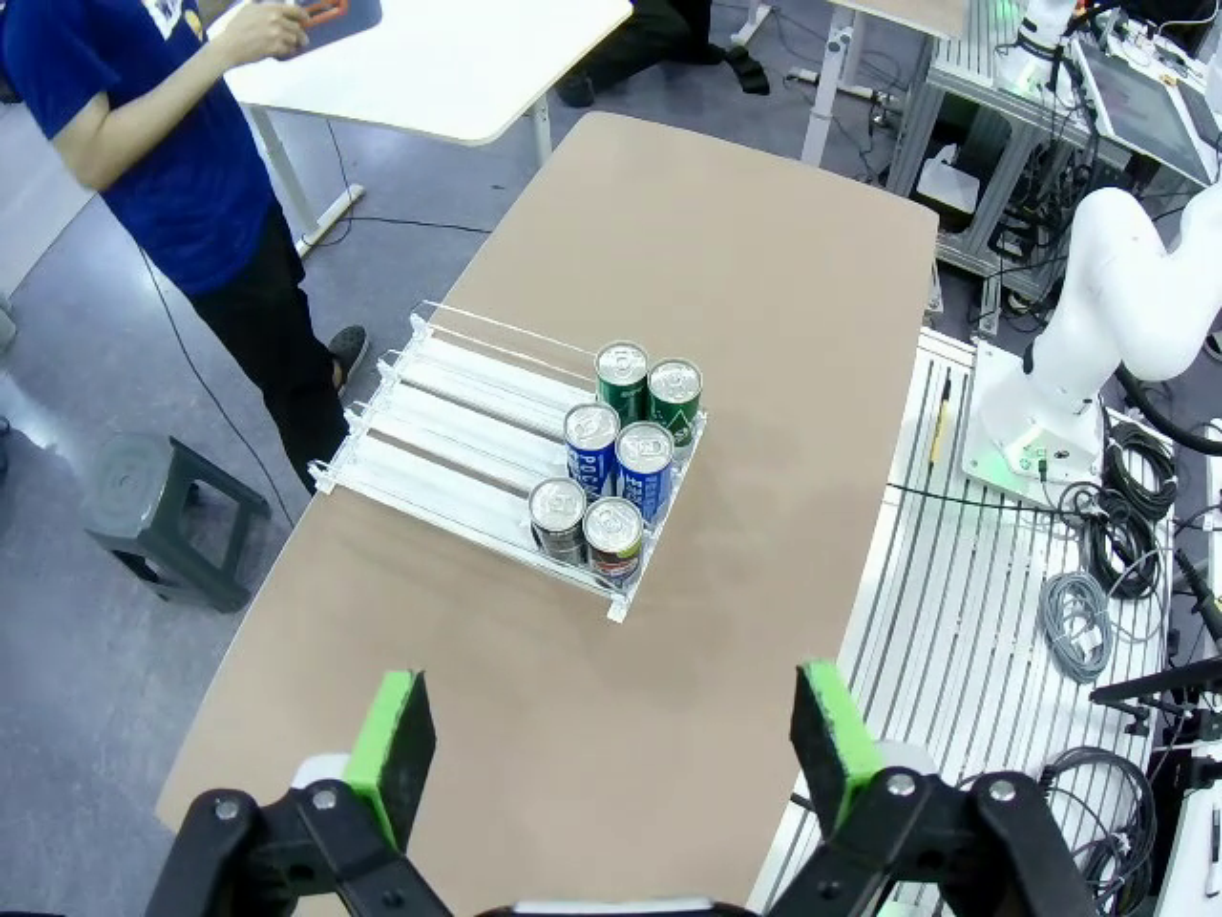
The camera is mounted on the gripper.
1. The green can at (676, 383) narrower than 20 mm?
nope
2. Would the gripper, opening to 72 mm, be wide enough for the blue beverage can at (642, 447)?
yep
